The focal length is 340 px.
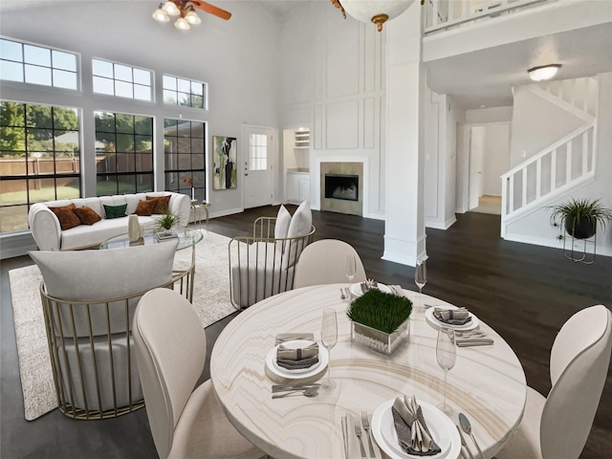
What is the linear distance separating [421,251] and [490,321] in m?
1.77

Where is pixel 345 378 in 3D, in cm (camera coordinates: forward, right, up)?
(104, 12, -45)

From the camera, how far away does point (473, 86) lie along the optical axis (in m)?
5.77

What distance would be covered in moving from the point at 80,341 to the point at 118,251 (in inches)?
21.3

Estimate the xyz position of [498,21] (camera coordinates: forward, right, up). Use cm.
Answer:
(359, 203, 219)

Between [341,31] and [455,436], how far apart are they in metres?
8.75

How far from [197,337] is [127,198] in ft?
16.6

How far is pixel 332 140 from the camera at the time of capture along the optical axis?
8.38 meters

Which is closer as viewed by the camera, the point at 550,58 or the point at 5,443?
the point at 5,443

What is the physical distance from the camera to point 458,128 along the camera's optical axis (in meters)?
7.55

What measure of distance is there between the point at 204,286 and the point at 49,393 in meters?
1.76

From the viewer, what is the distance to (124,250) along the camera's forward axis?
5.65 feet

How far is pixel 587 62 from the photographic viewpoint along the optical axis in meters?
4.23

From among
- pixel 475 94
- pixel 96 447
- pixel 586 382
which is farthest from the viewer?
pixel 475 94

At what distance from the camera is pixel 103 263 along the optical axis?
165 centimetres

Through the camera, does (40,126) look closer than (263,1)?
Yes

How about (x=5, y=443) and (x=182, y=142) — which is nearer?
(x=5, y=443)

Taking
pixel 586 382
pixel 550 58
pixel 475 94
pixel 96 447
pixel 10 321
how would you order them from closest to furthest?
1. pixel 586 382
2. pixel 96 447
3. pixel 10 321
4. pixel 550 58
5. pixel 475 94

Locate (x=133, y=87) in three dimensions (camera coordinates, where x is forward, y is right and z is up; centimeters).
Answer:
(626, -316, 260)

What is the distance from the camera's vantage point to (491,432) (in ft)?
2.75

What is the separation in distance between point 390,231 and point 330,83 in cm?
514

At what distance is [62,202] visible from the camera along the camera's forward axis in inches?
194

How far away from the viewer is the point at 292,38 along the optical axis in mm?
8836
